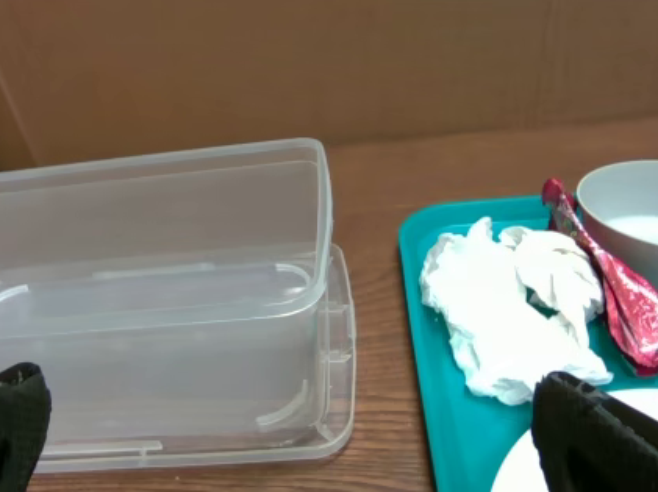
With the camera looking straight north, which compass direction, east or west, leads from the red snack wrapper toward the white tissue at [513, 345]?
A: east
B: west
B: west

To tow the white tissue toward the nearer side edge of the picture, do you pull it left?
A: no
B: yes
A: no

If this photo were printed and then turned round through a full circle, which side would the red snack wrapper be on, right or left?
A: left
B: right
B: right

